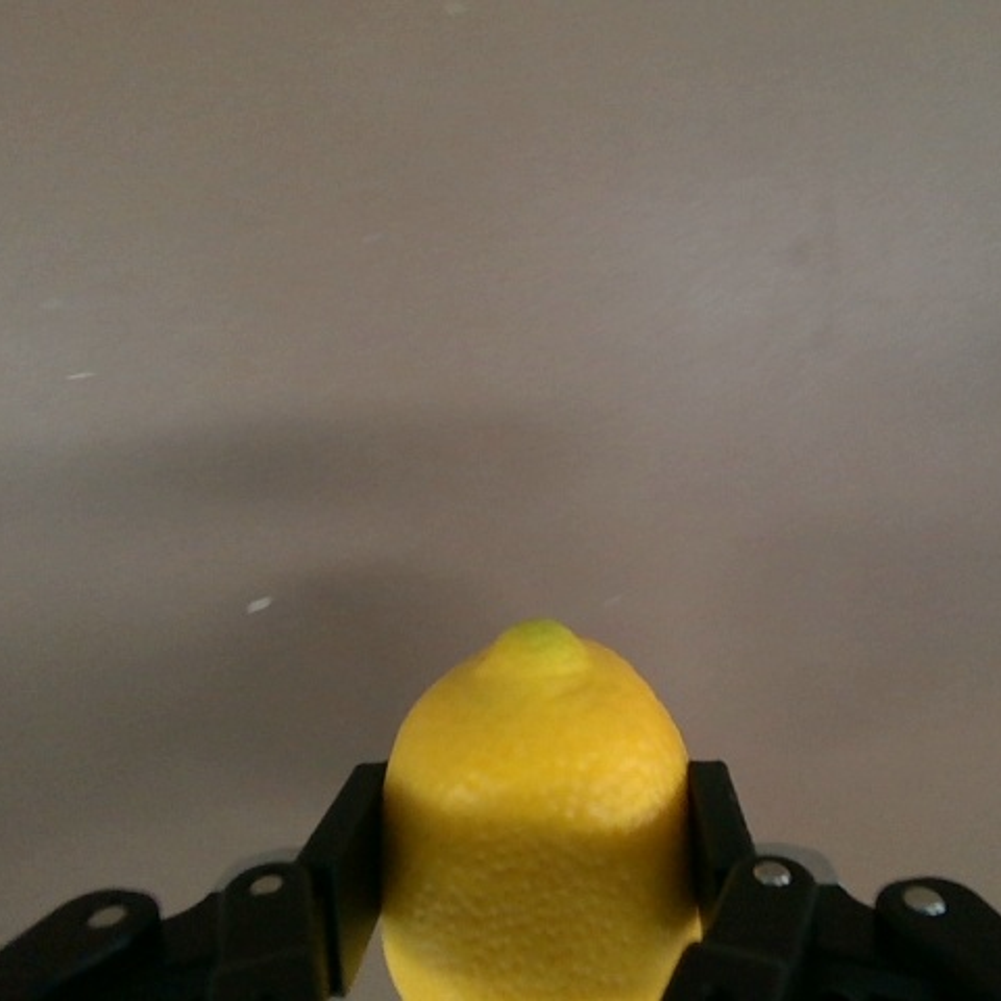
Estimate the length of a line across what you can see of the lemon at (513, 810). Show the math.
Real size ≈ 5.3 cm
Endpoints: (384, 810), (685, 810)
Size in pixels = 685 - 384 = 301 px
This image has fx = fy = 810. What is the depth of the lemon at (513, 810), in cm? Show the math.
Distance from the camera = focal length * real size / size in pixels = 810 * 5.3 / 301 = 14.3 cm
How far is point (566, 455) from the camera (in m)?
0.296
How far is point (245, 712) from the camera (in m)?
0.305
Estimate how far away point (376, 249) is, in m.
0.281
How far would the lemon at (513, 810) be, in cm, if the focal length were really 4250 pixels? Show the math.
Distance from the camera = focal length * real size / size in pixels = 4250 * 5.3 / 301 = 74.8 cm
